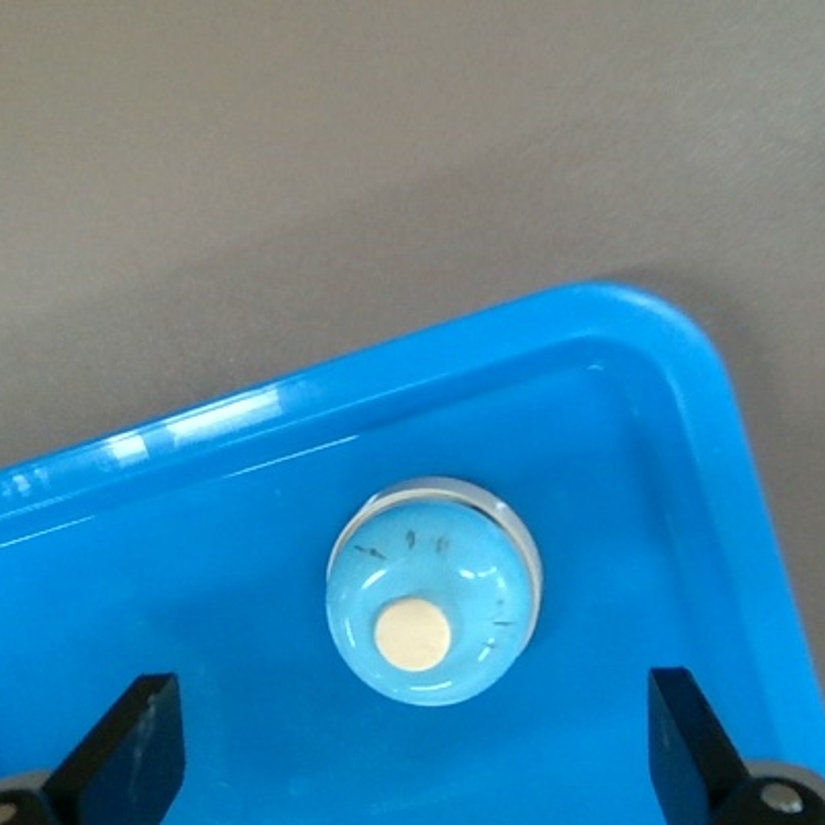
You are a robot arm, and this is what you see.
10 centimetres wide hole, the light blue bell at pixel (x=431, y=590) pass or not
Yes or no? Yes.
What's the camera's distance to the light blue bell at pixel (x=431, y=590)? 21.0 centimetres.
